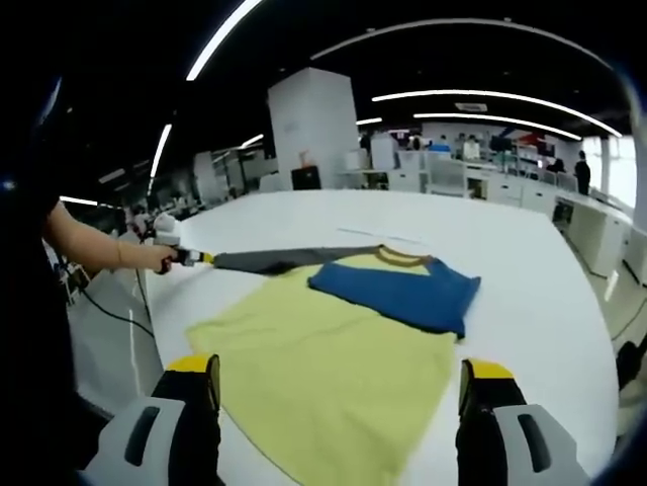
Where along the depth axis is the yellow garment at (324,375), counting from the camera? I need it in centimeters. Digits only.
22.3
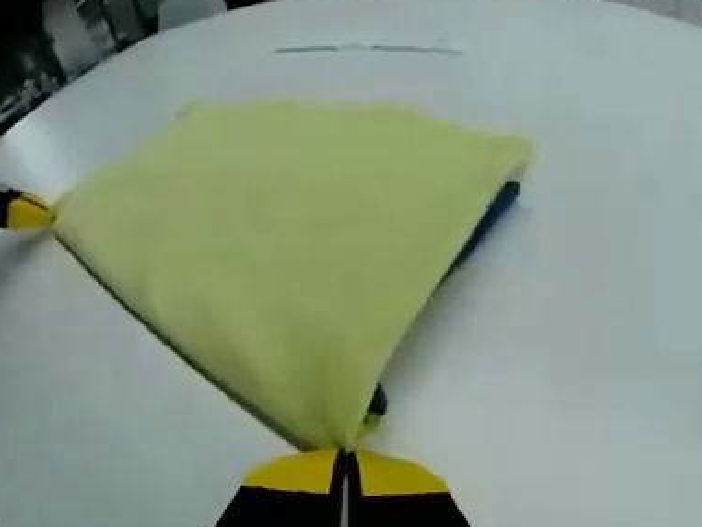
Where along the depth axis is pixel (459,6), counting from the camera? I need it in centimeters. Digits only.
57.4
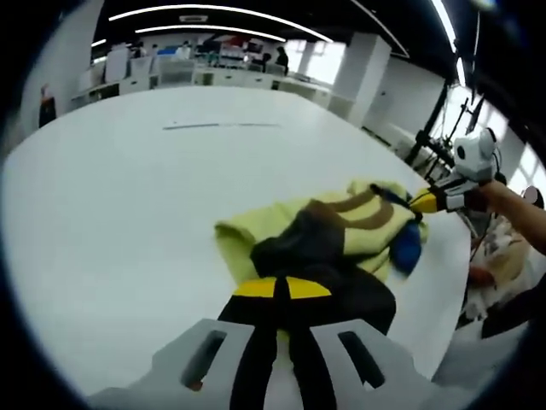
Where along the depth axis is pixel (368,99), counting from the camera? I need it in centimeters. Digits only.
338.0
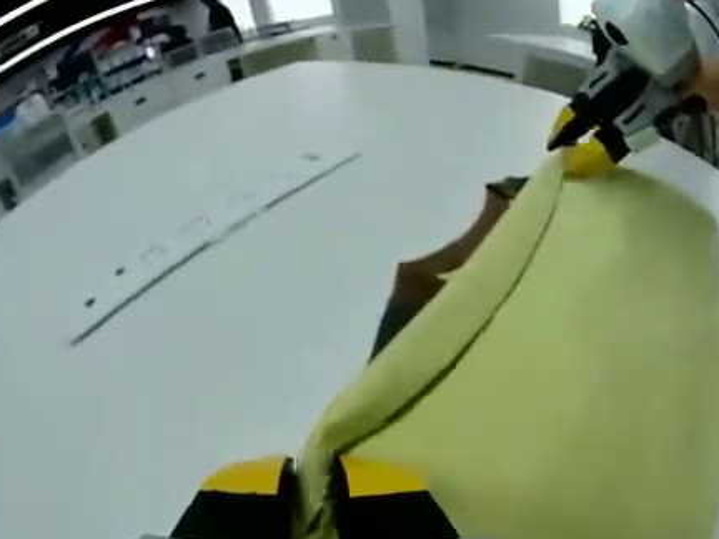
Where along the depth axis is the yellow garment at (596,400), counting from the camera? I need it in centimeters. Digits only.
12.6
